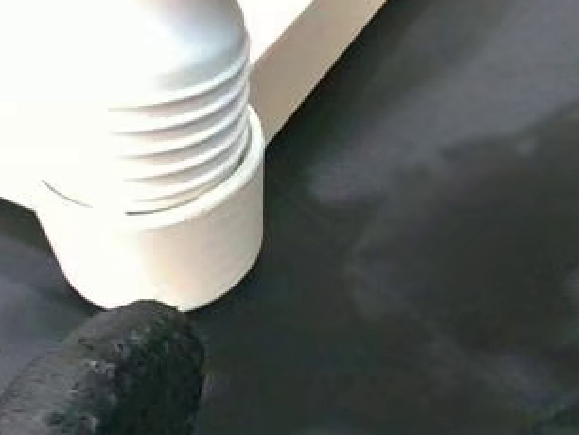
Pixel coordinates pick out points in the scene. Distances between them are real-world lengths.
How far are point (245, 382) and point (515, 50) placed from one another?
0.625 ft

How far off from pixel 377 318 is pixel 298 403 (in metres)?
0.038

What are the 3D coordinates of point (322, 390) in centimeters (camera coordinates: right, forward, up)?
(1.0, 22.3, -5.0)

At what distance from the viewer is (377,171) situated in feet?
0.928

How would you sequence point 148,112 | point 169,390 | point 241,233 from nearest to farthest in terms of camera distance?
point 169,390 < point 148,112 < point 241,233

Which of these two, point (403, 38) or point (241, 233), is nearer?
point (241, 233)

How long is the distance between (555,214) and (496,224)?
2.2 cm

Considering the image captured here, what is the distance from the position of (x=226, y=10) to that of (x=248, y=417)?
0.368ft

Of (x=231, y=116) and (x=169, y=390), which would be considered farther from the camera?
(x=231, y=116)

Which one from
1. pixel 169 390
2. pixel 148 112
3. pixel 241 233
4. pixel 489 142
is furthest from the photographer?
pixel 489 142

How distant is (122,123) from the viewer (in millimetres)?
168

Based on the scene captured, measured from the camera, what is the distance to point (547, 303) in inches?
9.44

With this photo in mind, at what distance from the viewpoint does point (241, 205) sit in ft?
0.687

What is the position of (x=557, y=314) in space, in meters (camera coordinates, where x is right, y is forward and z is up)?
(0.085, 0.237, -0.031)

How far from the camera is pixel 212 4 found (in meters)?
0.162

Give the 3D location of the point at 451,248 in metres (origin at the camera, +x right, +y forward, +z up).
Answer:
(0.054, 0.257, -0.010)

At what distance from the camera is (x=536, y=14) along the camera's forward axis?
34.3 cm

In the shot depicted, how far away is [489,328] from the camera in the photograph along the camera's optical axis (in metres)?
0.235

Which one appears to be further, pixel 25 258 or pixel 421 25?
pixel 421 25

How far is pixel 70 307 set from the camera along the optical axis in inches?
9.52

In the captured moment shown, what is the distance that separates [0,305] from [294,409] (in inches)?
3.71

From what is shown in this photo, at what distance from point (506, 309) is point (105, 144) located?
0.439 feet

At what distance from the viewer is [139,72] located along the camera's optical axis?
0.526 feet
